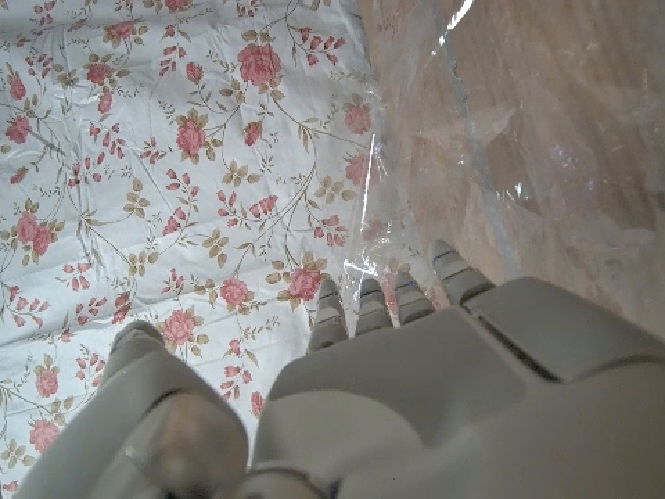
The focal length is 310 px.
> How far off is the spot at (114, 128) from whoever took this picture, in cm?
It's roughly 59.9cm from the lens.
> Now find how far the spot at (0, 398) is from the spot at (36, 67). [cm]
I get 62.1cm.
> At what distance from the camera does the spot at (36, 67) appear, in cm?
Approximately 63.5cm.
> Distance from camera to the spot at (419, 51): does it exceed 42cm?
no
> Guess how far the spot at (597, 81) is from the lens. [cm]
12.9cm, roughly.
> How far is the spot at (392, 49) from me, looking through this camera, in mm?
Depth: 406mm.
